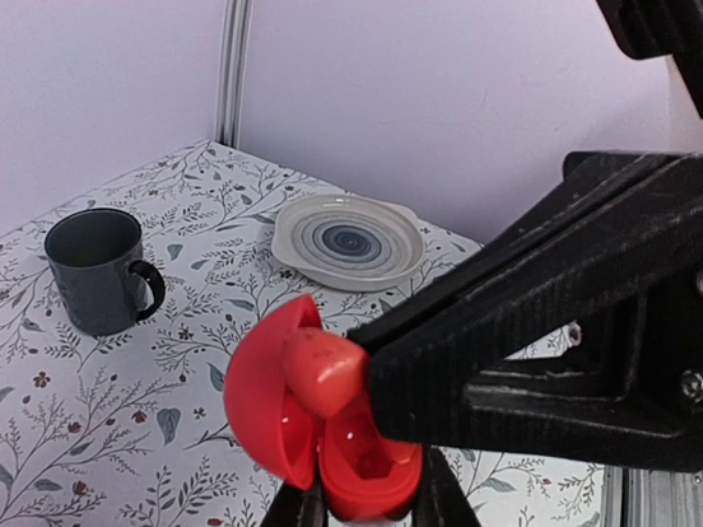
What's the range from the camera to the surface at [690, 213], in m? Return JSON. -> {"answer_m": 0.055}
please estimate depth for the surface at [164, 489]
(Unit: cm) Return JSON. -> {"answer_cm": 26.2}
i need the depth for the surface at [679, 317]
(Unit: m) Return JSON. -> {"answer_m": 0.068}
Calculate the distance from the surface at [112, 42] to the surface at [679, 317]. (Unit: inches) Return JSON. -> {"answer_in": 24.5}
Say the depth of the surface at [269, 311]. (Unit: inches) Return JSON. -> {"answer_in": 16.9}
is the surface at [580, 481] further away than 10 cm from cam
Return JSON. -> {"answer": true}
